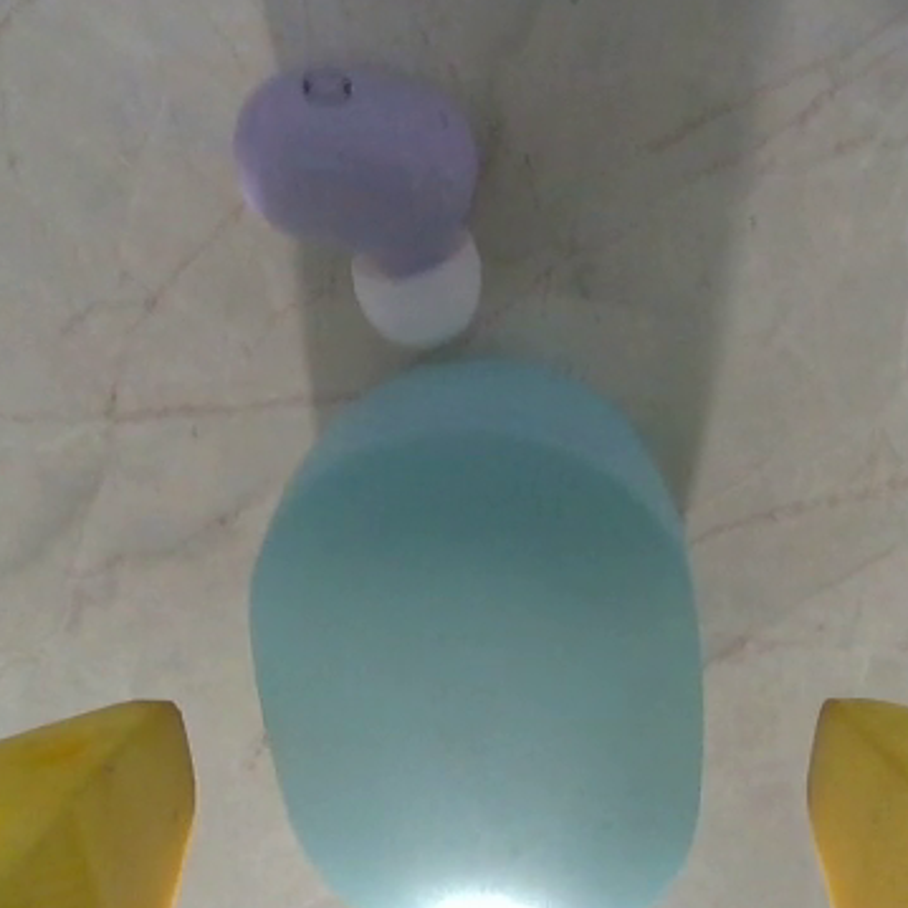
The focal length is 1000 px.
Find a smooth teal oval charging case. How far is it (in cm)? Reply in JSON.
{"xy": [476, 653], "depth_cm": 8.5}
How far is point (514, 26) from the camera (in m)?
0.091
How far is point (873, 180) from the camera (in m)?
0.094
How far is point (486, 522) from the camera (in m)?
0.082
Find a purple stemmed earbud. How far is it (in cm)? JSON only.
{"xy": [360, 175], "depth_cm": 8.3}
